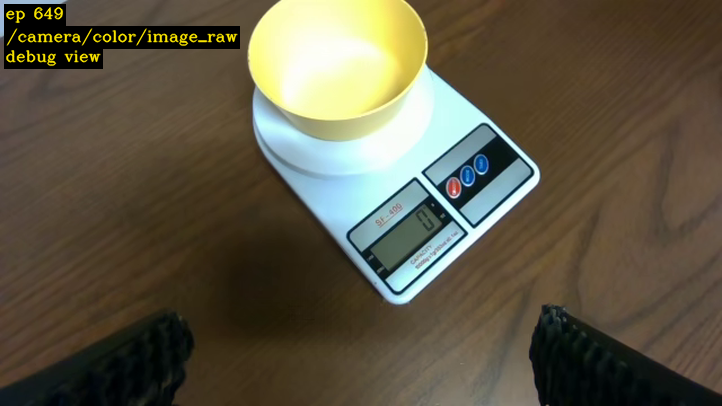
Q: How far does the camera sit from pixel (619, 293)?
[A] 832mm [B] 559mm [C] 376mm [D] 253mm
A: [D]
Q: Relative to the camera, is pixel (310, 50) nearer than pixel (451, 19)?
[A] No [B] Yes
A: [B]
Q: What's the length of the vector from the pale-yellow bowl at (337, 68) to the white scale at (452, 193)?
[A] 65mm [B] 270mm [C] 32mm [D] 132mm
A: [D]
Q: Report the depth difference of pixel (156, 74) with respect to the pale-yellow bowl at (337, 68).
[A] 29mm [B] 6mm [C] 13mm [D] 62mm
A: [D]
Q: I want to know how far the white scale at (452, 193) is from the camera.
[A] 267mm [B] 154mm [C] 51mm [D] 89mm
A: [A]
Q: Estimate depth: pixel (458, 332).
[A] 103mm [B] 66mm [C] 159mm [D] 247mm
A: [D]
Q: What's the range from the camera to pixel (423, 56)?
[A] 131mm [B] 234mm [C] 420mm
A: [B]
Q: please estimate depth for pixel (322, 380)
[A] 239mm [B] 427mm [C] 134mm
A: [A]
